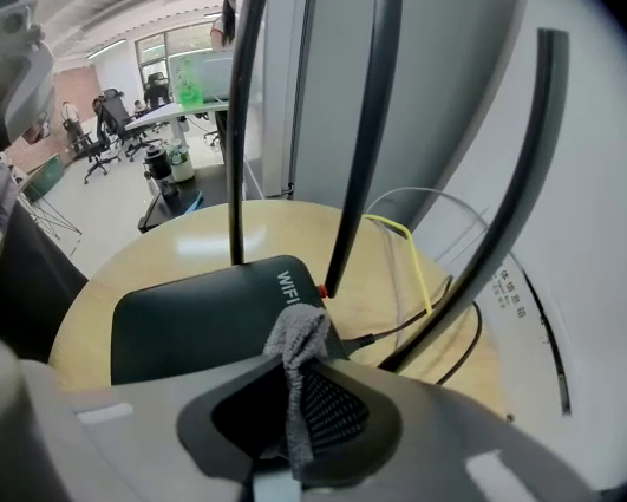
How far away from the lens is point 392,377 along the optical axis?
6.8cm

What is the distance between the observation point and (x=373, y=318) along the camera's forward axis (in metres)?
0.182

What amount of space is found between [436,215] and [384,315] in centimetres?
26.0

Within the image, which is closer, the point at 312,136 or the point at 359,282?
the point at 359,282

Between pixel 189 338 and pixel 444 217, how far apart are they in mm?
414

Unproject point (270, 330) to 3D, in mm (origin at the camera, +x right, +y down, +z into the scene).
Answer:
(-29, 55, 113)

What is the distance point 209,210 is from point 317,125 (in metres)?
0.218

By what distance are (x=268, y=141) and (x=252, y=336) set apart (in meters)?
0.270

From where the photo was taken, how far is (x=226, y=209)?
24.9cm

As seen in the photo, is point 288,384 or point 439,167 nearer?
point 288,384

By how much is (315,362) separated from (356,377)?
2.5 cm

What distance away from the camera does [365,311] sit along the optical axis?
7.31 inches

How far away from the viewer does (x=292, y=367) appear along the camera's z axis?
0.278ft

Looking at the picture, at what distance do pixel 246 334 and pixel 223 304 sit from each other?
3.0 cm

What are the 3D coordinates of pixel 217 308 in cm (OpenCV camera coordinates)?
(-7.0, 4.2, 11.5)

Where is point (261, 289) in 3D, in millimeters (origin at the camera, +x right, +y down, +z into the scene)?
(-40, 30, 132)

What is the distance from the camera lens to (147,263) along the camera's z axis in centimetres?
16.8

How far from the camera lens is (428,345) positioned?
0.074 metres

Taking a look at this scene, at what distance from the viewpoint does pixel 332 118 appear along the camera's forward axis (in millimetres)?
263

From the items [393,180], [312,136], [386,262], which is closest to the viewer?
[386,262]

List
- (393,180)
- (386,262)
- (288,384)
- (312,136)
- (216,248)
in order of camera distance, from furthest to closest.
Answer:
1. (393,180)
2. (312,136)
3. (386,262)
4. (216,248)
5. (288,384)

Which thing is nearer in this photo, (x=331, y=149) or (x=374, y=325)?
(x=374, y=325)

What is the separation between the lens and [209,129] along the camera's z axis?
2.350 metres
